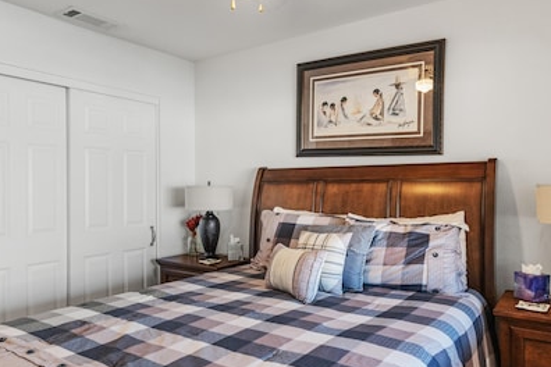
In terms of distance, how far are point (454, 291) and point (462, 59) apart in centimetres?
147

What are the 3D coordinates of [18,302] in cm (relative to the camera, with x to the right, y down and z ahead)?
(-172, 80, 284)

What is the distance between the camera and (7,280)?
110 inches

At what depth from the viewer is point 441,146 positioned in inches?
116

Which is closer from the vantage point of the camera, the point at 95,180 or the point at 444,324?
the point at 444,324

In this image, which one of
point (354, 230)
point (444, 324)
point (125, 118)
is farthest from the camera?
point (125, 118)

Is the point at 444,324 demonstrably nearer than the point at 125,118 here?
Yes

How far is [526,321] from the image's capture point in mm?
2118

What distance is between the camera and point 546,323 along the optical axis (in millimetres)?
2072

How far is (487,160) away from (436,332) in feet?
4.54

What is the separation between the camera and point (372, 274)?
2474 mm

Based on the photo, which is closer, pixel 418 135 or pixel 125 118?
pixel 418 135

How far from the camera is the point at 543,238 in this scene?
8.50ft

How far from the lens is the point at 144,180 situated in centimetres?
374

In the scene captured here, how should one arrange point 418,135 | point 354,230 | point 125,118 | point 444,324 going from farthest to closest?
point 125,118
point 418,135
point 354,230
point 444,324

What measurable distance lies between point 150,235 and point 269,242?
1.30m

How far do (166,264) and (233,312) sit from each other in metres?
1.64

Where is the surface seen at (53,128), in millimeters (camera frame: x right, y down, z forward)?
(-1581, -387, 3095)

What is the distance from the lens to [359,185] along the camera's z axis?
122 inches

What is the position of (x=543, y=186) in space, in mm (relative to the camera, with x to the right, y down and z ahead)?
(1323, 23, 2285)

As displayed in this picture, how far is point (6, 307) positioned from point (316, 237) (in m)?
2.08

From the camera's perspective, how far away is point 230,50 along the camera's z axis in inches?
155

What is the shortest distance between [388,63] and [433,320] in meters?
1.87
